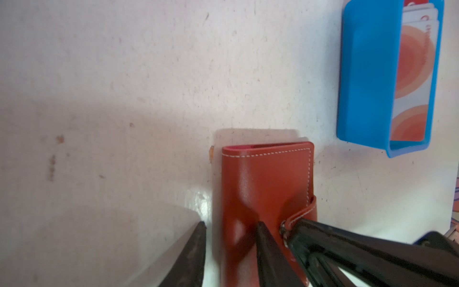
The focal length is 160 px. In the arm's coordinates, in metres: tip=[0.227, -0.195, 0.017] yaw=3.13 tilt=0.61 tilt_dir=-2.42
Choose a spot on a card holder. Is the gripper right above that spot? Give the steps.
Card holder: at (266, 172)
Where the gripper would land: (229, 234)
Error right in the image ≈ 0.021 m
Error up in the image ≈ 0.033 m
Image right, in the arm's axes = (cos(yaw), sin(yaw)) = (cos(3.13), sin(3.13)) = (-1.000, 0.012)
Image up, in the arm's axes = (-sin(yaw), cos(yaw)) = (-0.012, -1.000)
Move = error right · image right + error up · image up = 0.021 · (-1.000, 0.012) + 0.033 · (-0.012, -1.000) = (-0.021, -0.033) m
Goal = tip + move = (0.227, -0.195) + (-0.021, -0.033) = (0.206, -0.228) m
Length of the move = √((-0.021)² + (-0.033)²) = 0.039 m
Lined up (within 0.02 m)? 0.039 ≥ 0.02, so no
